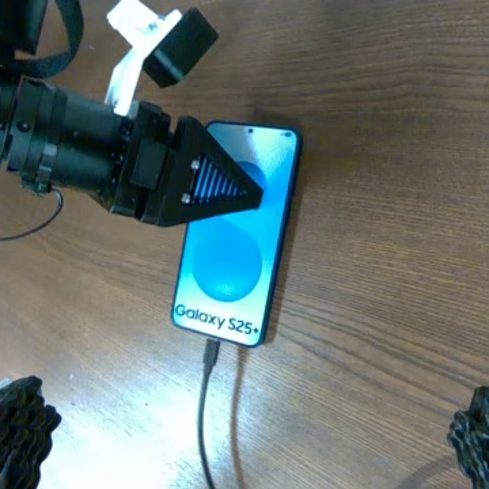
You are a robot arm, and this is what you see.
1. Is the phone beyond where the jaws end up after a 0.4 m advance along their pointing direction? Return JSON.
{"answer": false}
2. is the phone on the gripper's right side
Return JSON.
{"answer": false}
